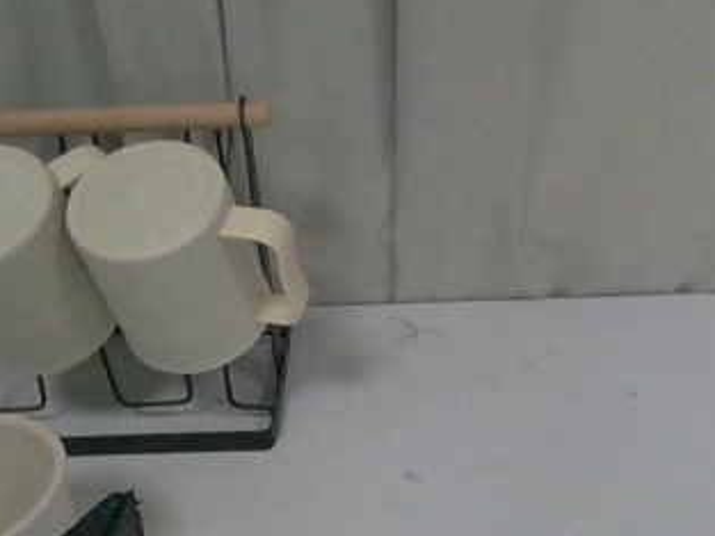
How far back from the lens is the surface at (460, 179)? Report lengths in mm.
570 millimeters

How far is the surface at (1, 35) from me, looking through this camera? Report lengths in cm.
51.7 centimeters

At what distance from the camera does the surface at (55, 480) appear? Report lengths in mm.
367 millimeters

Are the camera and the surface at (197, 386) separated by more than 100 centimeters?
No

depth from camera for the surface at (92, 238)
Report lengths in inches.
16.4 inches

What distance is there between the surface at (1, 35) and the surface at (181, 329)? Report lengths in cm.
20.5 centimeters

